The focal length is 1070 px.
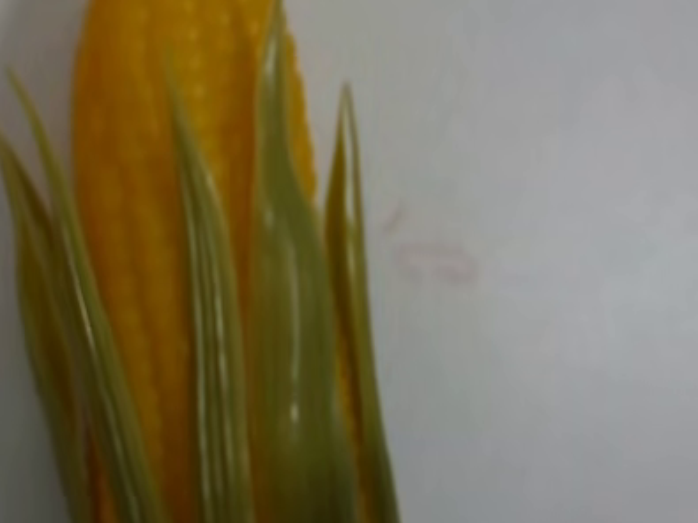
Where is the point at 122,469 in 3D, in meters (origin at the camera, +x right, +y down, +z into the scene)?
(-0.030, 0.028, 0.141)

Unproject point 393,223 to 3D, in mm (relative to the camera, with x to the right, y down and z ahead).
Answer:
(8, -7, 184)

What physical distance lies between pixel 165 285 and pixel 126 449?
0.022 m

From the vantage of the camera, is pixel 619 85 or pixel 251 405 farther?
pixel 619 85

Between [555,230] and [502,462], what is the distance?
4.1 centimetres

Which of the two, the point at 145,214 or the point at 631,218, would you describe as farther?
the point at 631,218

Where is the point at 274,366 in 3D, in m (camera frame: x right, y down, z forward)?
(-0.010, 0.014, 0.145)

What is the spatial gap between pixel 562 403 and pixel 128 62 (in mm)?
94

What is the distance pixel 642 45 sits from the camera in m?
0.196

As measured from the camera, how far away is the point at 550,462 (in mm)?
186

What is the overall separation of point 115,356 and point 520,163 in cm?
8.2

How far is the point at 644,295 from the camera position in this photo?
0.630 feet

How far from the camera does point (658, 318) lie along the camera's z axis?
0.192m

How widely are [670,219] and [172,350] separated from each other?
0.097m

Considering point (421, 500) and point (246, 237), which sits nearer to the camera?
point (246, 237)

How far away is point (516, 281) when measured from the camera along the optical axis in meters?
0.188

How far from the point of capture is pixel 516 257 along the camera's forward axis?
188 millimetres

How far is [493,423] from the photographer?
0.607 ft

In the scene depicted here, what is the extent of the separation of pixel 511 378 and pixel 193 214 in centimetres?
7.0

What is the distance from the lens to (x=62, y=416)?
0.150m

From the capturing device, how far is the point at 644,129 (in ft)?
0.638
